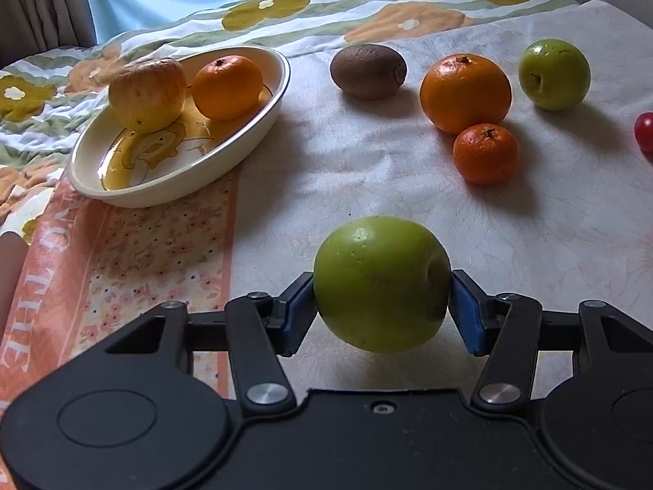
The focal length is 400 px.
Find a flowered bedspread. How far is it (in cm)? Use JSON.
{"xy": [392, 2], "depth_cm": 94.1}
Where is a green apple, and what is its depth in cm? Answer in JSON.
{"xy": [383, 285], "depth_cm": 11.8}
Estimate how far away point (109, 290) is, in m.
0.194
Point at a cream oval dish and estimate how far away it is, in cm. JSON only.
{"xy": [244, 136], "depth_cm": 22.9}
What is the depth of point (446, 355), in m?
0.157
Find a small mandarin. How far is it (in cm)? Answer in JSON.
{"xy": [484, 153], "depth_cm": 21.0}
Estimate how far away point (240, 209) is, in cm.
23.1
